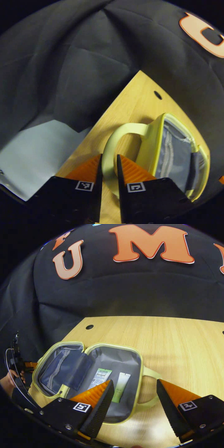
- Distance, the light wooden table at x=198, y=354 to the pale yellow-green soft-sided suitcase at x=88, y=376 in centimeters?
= 43.9
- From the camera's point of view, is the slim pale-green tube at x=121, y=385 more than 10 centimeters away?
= yep
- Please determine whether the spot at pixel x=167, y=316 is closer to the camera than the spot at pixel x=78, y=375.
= nope
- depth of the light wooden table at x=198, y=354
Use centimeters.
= 29.1
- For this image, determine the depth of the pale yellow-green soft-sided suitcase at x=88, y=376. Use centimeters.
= 32.0
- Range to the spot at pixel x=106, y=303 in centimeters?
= 57.5
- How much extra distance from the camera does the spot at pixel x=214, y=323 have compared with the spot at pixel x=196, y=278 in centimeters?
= 13.1
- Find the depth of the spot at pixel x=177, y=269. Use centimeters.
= 27.2
